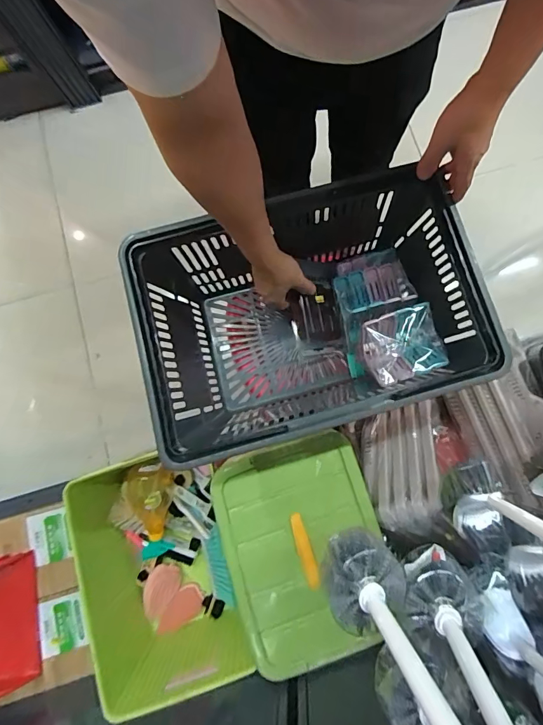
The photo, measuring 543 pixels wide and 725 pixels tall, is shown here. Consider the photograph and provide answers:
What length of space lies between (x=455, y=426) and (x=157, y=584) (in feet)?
2.449

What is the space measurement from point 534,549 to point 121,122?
1.658m

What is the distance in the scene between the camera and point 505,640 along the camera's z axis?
0.490 meters

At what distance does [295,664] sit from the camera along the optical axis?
2.501 ft

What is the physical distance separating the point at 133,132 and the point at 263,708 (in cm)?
168.0

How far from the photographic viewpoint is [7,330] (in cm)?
137.7

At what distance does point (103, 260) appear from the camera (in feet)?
4.494

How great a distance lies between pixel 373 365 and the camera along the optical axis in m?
0.636

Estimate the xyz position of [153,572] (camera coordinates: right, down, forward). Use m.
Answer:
(-0.259, 0.460, 1.017)

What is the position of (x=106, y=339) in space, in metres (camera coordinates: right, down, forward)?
(-0.528, -0.087, 1.362)

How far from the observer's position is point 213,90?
0.325 meters

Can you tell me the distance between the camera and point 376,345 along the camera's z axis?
630 millimetres

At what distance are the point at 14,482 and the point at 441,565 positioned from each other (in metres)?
1.271

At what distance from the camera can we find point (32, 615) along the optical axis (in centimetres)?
107.8

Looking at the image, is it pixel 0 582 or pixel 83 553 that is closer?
pixel 83 553

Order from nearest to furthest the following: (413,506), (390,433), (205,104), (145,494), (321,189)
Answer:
(205,104), (321,189), (413,506), (390,433), (145,494)

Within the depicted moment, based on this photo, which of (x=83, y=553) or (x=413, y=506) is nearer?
(x=413, y=506)

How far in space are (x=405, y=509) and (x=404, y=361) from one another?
0.300 meters

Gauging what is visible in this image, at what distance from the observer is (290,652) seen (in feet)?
2.513

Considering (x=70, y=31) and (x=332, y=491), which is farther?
(x=70, y=31)

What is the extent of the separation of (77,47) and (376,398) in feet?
4.702

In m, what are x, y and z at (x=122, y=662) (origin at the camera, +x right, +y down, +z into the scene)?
(-0.277, 0.557, 0.889)

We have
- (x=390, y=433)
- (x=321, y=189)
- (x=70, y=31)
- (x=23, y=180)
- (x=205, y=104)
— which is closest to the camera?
(x=205, y=104)
